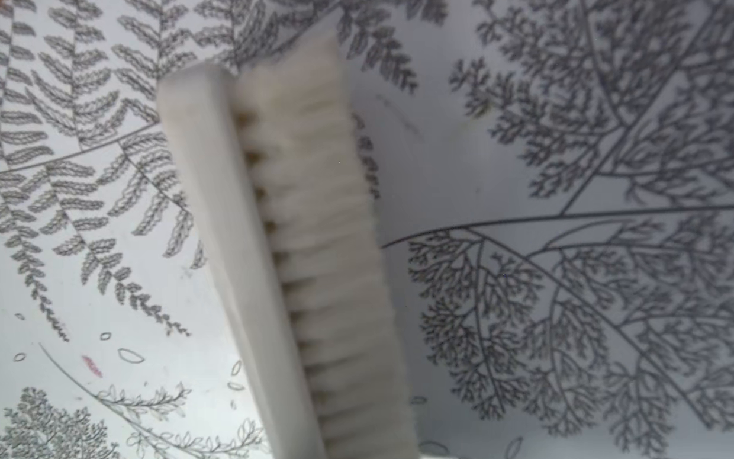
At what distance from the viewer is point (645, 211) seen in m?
0.083

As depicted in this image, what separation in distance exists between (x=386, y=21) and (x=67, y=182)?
9.0 cm

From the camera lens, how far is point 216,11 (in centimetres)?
8.6

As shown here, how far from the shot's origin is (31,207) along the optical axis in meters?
0.104

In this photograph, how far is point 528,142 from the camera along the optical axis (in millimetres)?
83

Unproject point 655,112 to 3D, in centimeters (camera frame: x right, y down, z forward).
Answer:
(5.1, -1.9, 7.9)

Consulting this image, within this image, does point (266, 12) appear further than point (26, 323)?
No

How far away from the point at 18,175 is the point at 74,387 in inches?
2.52

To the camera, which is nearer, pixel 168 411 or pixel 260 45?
pixel 260 45

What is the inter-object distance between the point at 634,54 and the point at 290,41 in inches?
2.49

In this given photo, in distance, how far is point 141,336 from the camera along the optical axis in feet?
0.354

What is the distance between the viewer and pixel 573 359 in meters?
0.091

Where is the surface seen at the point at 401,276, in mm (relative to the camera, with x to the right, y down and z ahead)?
(7, 10, 93)

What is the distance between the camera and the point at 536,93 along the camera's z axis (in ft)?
0.266

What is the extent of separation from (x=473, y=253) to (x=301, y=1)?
6.0 centimetres

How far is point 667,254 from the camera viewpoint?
3.32 inches

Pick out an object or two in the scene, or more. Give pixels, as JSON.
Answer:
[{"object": "white-bristled brush", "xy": [305, 253]}]
